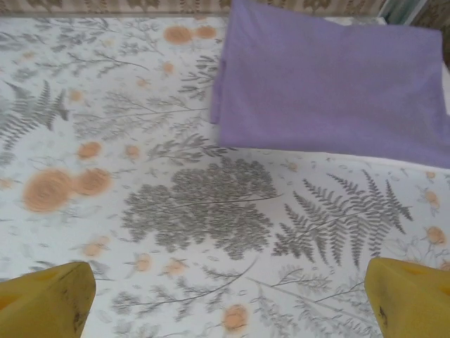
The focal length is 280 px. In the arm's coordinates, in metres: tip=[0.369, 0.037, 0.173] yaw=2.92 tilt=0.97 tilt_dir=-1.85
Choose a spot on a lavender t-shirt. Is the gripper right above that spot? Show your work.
Lavender t-shirt: pixel (330, 78)
Where the gripper would land: (213, 306)
Error right in the image ≈ 0.129 m
Error up in the image ≈ 0.226 m
Image right, in the arm's axes = (cos(yaw), sin(yaw)) = (cos(2.92), sin(2.92)) = (-0.976, 0.220)
Image up, in the arm's axes = (-sin(yaw), cos(yaw)) = (-0.220, -0.976)
Move = error right × image right + error up × image up = 0.129 × (-0.976, 0.220) + 0.226 × (-0.220, -0.976) = (-0.176, -0.192) m
Goal = tip + move = (0.369, 0.037) + (-0.176, -0.192) = (0.193, -0.155) m
Length of the move = √((-0.176)² + (-0.192)²) = 0.260 m
Lined up (within 0.02 m)? 0.260 ≥ 0.02, so no
